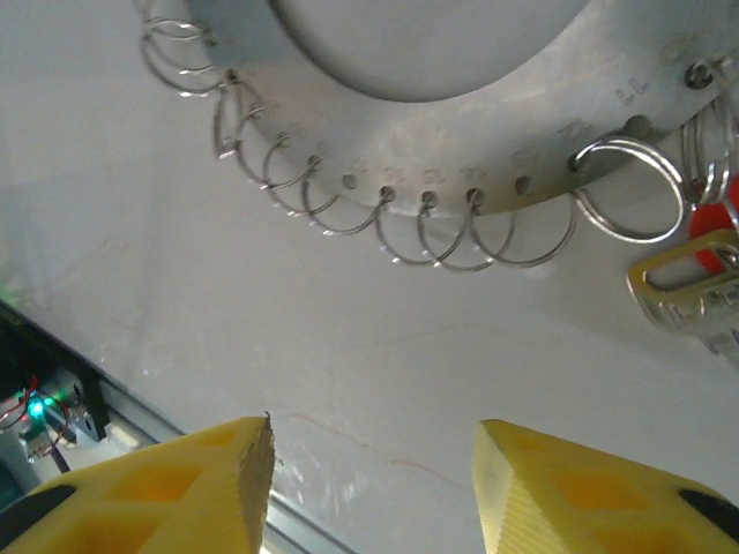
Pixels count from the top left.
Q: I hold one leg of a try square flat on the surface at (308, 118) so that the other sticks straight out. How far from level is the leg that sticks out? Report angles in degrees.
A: 89 deg
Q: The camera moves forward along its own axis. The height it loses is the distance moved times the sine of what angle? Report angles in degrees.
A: 49 deg
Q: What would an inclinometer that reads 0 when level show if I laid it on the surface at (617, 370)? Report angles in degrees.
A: 0 deg
